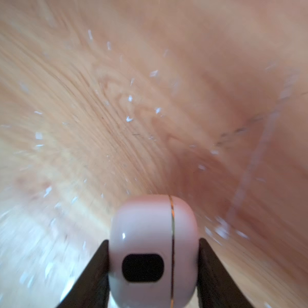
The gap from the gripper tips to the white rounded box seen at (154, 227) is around 2.5 cm.
